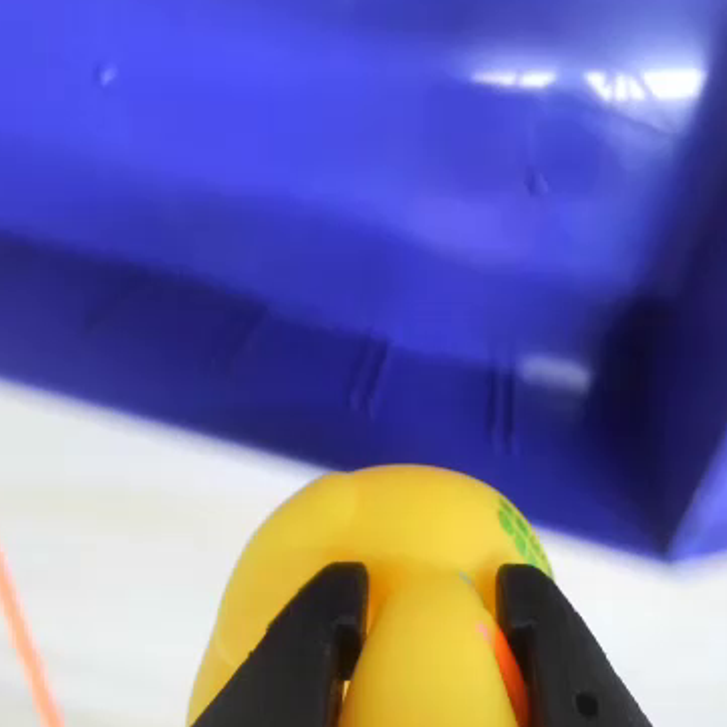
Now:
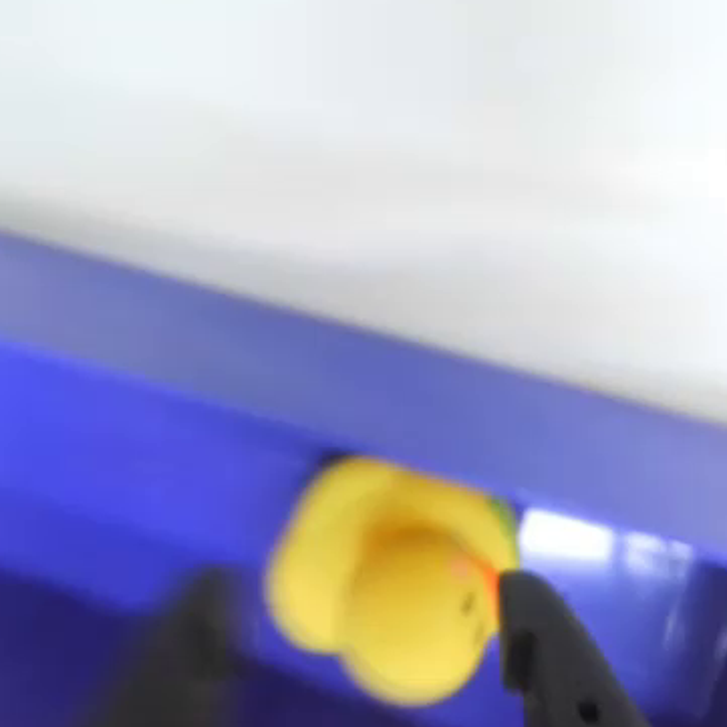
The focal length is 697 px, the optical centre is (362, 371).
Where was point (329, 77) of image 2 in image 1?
out of view
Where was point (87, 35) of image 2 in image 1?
out of view
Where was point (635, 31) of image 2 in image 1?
out of view
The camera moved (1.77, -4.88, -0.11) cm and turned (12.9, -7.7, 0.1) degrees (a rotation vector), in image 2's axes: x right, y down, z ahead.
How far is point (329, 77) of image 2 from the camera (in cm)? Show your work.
Match in image 1: out of view, so can't triangulate
Depth ≈ 19.0 cm
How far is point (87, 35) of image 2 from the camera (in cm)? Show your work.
Match in image 1: out of view, so can't triangulate
Depth ≈ 20.7 cm
